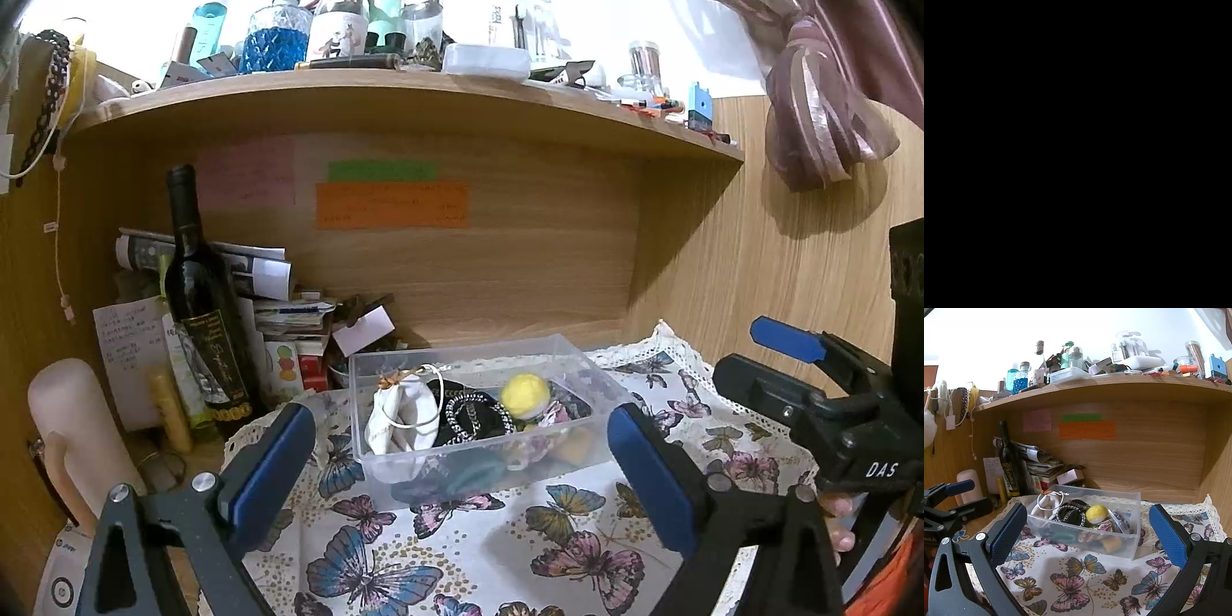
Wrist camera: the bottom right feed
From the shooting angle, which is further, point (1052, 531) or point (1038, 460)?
point (1038, 460)

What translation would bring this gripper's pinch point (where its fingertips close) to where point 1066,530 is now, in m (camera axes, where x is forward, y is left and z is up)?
(0.140, 0.034, -0.097)

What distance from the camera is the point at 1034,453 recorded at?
0.45 metres

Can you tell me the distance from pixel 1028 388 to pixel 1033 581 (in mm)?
404

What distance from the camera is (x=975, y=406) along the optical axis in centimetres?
38.5

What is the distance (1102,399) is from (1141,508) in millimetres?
347

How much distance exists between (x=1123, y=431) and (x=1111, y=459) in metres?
0.10

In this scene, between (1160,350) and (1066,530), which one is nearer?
(1066,530)

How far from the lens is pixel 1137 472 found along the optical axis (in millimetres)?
464

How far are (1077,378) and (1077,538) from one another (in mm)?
309

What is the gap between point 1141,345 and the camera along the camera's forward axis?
1.024 feet

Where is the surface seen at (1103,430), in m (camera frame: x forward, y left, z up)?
(0.472, -0.085, 0.104)

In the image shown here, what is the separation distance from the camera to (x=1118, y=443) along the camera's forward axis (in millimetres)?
464

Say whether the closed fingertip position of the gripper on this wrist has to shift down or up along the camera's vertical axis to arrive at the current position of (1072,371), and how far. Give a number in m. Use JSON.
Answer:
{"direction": "up", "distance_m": 0.201}

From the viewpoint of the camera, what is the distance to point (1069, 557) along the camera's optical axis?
253mm

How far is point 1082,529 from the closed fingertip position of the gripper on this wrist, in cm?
15.0

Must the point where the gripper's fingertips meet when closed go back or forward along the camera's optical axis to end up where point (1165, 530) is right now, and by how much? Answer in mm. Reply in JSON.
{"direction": "back", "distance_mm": 54}

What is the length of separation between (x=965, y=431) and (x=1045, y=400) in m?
0.32

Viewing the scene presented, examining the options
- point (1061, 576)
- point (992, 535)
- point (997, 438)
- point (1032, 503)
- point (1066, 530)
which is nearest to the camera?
point (992, 535)

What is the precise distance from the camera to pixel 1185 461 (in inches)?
15.14

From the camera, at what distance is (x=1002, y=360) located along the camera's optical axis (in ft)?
1.72

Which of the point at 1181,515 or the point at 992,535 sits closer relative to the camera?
the point at 992,535

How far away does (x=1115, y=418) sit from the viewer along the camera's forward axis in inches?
17.59

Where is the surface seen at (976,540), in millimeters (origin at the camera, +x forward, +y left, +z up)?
(59, 58, -43)

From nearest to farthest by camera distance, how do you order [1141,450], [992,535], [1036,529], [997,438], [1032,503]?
1. [992,535]
2. [1036,529]
3. [1032,503]
4. [1141,450]
5. [997,438]

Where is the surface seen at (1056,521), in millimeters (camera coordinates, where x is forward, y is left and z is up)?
(275, 43, -119)

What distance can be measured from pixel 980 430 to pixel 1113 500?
528 mm
